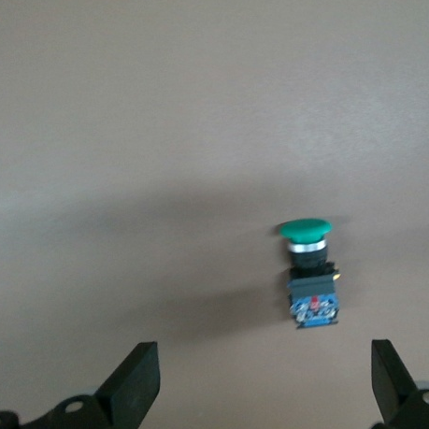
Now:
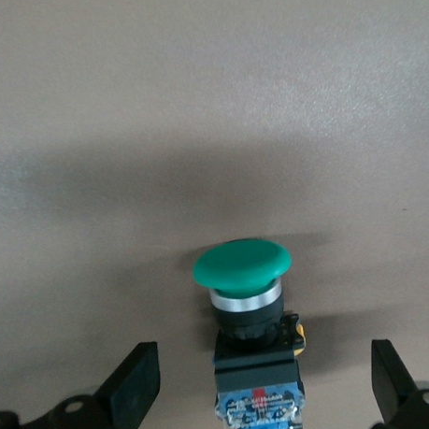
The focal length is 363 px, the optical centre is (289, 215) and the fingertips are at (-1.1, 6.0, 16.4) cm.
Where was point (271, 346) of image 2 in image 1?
[321, 274]
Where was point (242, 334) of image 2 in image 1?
[305, 265]
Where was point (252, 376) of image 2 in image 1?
[311, 289]
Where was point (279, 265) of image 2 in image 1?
[325, 228]
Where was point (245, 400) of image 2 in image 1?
[307, 304]
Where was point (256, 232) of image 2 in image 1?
[310, 215]
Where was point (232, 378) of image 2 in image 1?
[300, 290]
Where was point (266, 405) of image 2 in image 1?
[318, 307]
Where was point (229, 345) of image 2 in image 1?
[299, 271]
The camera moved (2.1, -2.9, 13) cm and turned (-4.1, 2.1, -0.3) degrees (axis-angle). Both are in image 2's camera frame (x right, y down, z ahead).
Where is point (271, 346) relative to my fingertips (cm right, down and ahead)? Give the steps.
Same point in image 1: (321, 274)
Lens distortion: small
With the camera's turn undone = (321, 274) rotated by (4.1, -2.1, 0.3) degrees = (307, 248)
Disparity in y = 248 - 346 = -98 px
Pixels from centre = 248 - 215 = 33 px
Depth = (focal length × move down - pixels from centre × move ahead) / disparity = (363 × (-2.9) - 33 × 13) / (-98) = (-1052.7 - 429) / (-98) = -1481.7 / (-98) = 15.1 cm
Right of the camera = (x - centre x) × depth / focal length = (271 - 289) × 15.1 / 363 = -0.7 cm
Down from the camera = (y - centre y) × depth / focal length = (346 - 215) × 15.1 / 363 = 5.4 cm
From the fingertips = (right, down, depth) - fingertips = (-0.7, 5.4, 15.1) - (-1.1, 6.0, 16.4) = (0.4, -0.6, -1.3) cm
Between the fingers? yes
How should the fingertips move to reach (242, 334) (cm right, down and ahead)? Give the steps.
Same point in image 1: (305, 265)
Lens distortion: small
With the camera's turn undone = (305, 265) rotated by (4.1, -2.1, 0.3) degrees = (291, 239)
Disparity in y = 239 - 334 = -95 px
Pixels from centre = 239 - 215 = 24 px
Depth = (focal length × move down - pixels from centre × move ahead) / disparity = (363 × (-2.9) - 24 × 13) / (-95) = (-1052.7 - 312) / (-95) = -1364.7 / (-95) = 14.4 cm
Right of the camera = (x - centre x) × depth / focal length = (242 - 289) × 14.4 / 363 = -1.9 cm
Down from the camera = (y - centre y) × depth / focal length = (334 - 215) × 14.4 / 363 = 4.7 cm
From the fingertips = (right, down, depth) - fingertips = (-1.9, 4.7, 14.4) - (-1.1, 6.0, 16.4) = (-0.8, -1.3, -2.0) cm
Between the fingers? maybe
